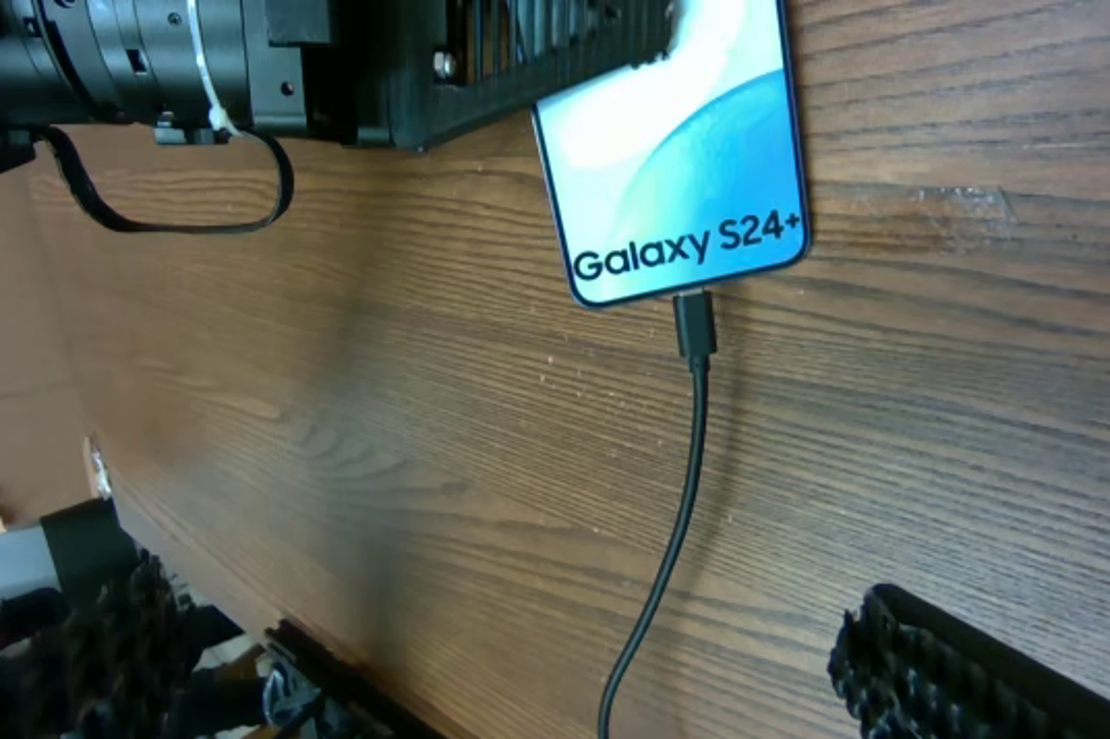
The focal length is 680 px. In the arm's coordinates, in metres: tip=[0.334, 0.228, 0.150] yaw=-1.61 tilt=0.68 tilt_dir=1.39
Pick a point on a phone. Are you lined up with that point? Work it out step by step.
Phone: at (669, 141)
Spot straight below the gripper: (847, 350)
Gap right in the picture ≈ -0.056 m
Gap up in the picture ≈ 0.062 m
Picture right, in the arm's axes = (cos(yaw), sin(yaw)) = (cos(-1.61), sin(-1.61)) = (-0.039, -0.999)
Picture up, in the arm's axes = (-sin(yaw), cos(yaw)) = (0.999, -0.039)
Move = gap right × picture right + gap up × picture up = -0.056 × (-0.039, -0.999) + 0.062 × (0.999, -0.039) = (0.064, 0.054) m
Goal = tip + move = (0.334, 0.228) + (0.064, 0.054) = (0.398, 0.282) m
Length of the move = √(0.064² + 0.054²) = 0.084 m
Lined up (within 0.02 m)? 0.084 ≥ 0.02, so no
